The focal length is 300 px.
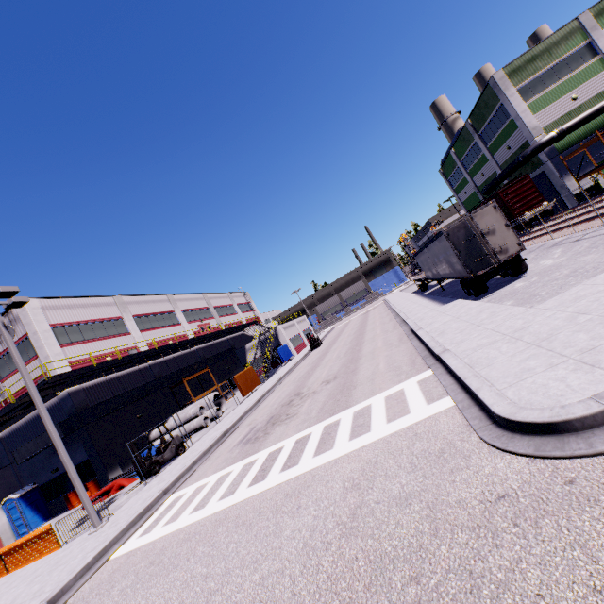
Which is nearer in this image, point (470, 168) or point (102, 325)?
point (102, 325)

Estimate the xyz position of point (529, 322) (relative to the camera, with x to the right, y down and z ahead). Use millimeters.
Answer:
(5749, 512, 7617)

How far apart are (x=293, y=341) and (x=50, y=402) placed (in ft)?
95.9

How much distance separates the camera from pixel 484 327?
912 centimetres

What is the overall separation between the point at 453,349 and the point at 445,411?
2.99 meters

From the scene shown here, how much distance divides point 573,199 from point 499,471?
117ft

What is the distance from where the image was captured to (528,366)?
562 centimetres

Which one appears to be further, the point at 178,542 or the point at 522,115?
the point at 522,115

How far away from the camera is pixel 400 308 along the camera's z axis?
2684cm

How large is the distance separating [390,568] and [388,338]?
14.8 m

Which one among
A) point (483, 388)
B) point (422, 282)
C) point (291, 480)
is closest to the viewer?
point (483, 388)

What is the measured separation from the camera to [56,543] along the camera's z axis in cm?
1188

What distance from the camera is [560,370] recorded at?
16.3 ft

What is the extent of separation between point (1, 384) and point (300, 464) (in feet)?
90.0

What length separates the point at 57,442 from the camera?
11.7 meters

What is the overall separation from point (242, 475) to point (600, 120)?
41.1m

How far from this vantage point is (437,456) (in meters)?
5.06

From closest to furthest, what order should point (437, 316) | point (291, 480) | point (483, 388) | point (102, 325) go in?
point (483, 388) → point (291, 480) → point (437, 316) → point (102, 325)

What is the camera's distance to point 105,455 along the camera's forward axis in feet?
70.5

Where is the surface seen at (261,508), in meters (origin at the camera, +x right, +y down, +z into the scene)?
(-0.89, 4.55, 6.66)

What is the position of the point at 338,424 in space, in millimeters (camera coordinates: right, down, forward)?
(1080, 3633, 8977)

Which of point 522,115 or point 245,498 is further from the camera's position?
point 522,115

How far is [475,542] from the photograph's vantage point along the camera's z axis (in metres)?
3.32
